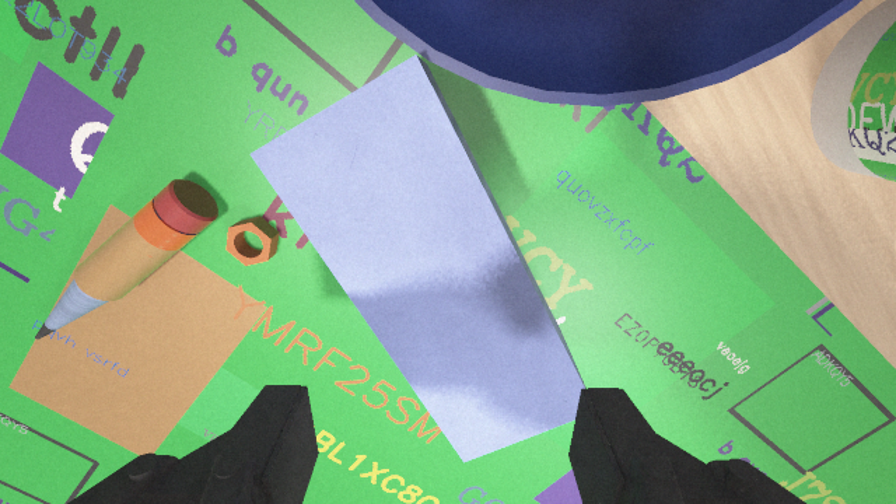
**Question:** Along the direction of approach, how far does the nut lie ahead of the tips?
**Answer:** 3.0 inches

**Question:** What is the depth gap between the gripper fingertips and the block, along the approach direction only?
**Answer:** 1.2 inches

**Question:** What distance is the point at (360, 462) from the robot's fingertips?
**Answer:** 5.3 inches

**Question:** Fingertips: closer than 8 inches to the marker?
**Answer:** yes

**Question:** How would the gripper need to translate, in its own coordinates, for its tips to touch the point at (563, 72)?
**Answer:** right 1.3 inches, up 3.0 inches, forward 2.0 inches

**Question:** For the nut, what's the left/right correction for the gripper?
**Answer:** left 3.1 inches

